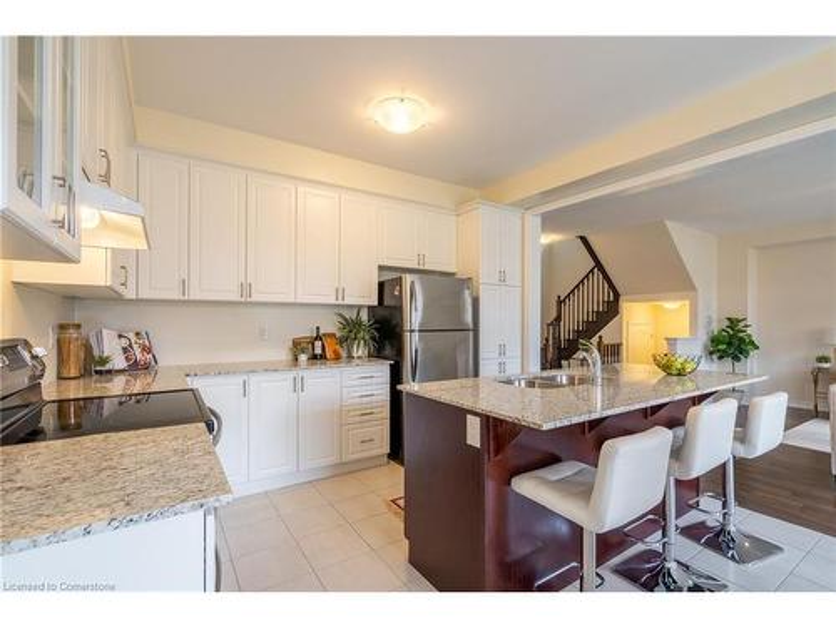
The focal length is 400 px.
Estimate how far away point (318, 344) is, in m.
3.619
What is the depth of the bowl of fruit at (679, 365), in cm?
258.2
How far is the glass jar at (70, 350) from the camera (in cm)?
239.2
